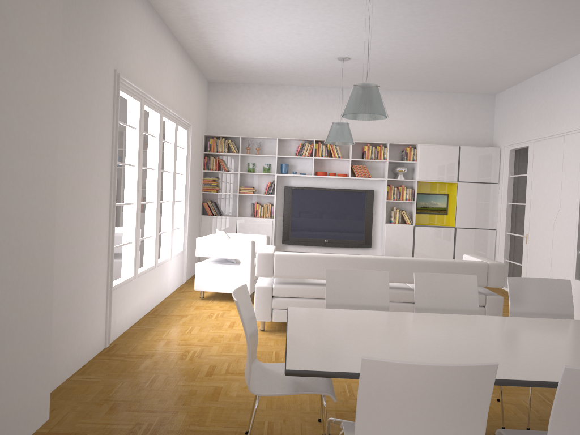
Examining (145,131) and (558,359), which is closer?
(558,359)

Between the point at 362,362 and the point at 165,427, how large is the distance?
1.89 meters

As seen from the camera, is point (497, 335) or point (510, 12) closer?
point (497, 335)

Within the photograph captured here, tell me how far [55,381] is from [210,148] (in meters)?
5.97

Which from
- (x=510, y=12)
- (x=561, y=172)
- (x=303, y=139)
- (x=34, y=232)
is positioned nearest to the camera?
(x=34, y=232)

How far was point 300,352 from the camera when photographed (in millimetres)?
2401

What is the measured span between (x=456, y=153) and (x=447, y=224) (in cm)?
132

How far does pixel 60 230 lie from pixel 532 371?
3.09 metres

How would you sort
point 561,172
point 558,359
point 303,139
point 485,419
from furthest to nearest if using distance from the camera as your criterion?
1. point 303,139
2. point 561,172
3. point 558,359
4. point 485,419

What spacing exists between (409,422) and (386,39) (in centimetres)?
553

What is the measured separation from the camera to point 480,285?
5269 mm

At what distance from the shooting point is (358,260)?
17.3ft

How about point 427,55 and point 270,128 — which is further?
point 270,128

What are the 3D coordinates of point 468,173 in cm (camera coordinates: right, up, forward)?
(322, 61, 904)

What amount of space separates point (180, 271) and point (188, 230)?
2.55 feet

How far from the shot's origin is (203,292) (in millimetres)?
6796

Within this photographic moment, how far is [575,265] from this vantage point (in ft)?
21.5

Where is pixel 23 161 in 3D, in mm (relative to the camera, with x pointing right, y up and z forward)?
(-1443, 248, 2719)

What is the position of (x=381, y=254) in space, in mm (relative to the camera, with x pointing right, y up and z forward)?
(1674, -861, 9192)

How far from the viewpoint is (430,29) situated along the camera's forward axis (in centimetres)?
595

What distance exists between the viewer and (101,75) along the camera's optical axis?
4.20 metres

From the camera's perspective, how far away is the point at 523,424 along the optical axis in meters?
3.37

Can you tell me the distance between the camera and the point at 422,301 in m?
3.72
